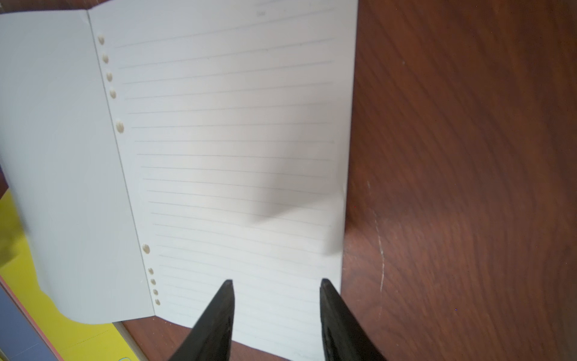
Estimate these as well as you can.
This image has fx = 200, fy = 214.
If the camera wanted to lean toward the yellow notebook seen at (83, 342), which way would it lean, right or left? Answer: left
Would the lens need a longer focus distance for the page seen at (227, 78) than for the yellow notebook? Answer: no
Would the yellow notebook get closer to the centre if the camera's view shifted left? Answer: yes
